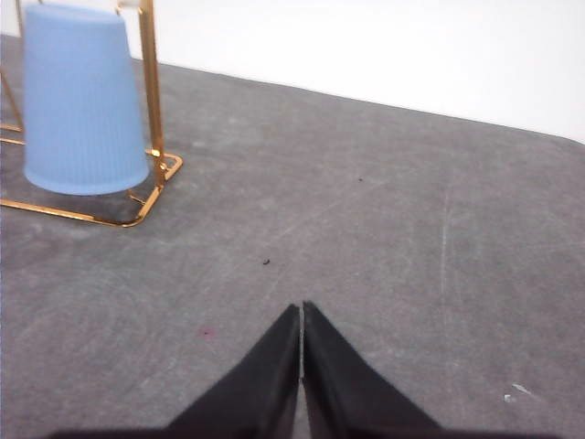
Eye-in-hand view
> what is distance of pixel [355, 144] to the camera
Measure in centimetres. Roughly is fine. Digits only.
53
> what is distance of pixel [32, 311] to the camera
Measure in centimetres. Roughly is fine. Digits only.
25
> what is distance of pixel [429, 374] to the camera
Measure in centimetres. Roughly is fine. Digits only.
25
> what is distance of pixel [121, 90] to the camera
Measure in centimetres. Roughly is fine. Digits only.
27
